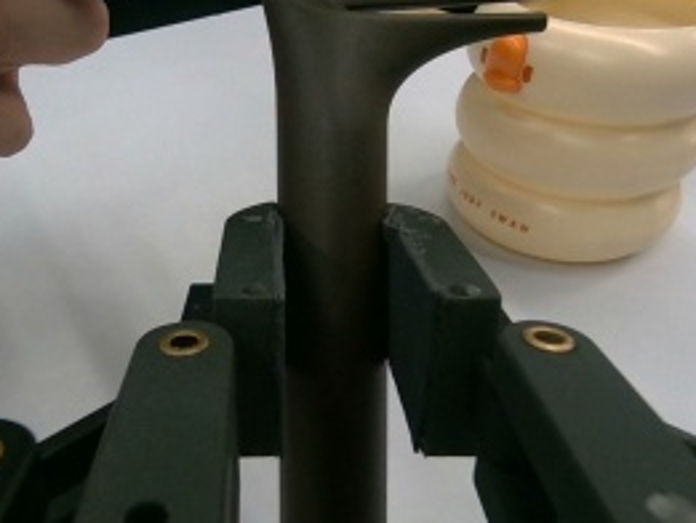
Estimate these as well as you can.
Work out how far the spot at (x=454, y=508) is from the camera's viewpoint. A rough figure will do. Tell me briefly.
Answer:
It's about 174mm away.
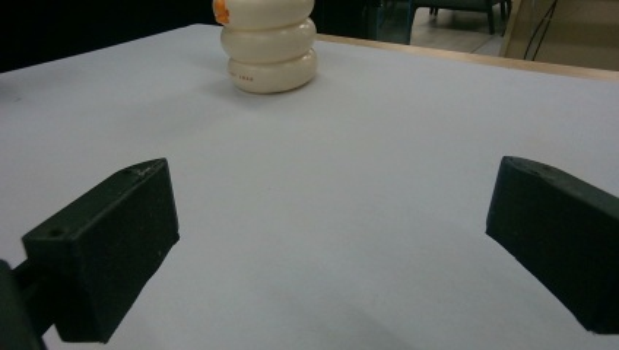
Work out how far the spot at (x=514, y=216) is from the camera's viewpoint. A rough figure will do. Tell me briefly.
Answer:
It's about 80mm away.
